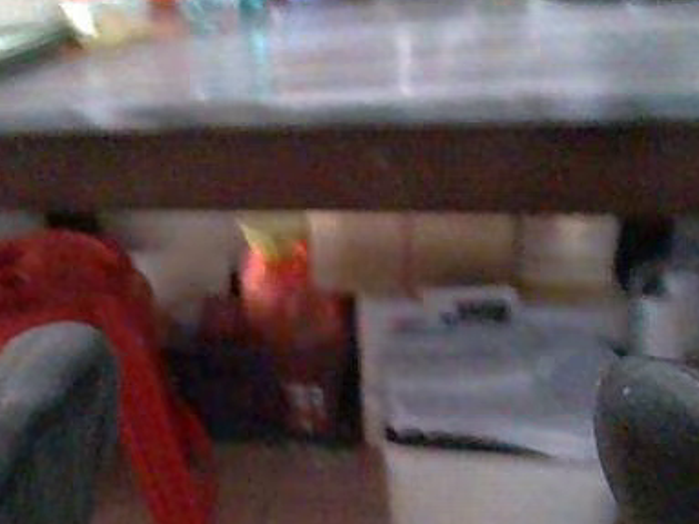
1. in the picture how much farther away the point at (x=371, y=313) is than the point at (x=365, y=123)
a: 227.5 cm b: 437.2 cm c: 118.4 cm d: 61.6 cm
d
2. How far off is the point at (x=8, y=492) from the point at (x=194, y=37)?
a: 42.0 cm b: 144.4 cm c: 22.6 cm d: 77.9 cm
d
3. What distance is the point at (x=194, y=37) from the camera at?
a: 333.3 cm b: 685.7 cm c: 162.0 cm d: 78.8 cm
d
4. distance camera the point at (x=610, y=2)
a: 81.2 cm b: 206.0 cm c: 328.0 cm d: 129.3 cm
a
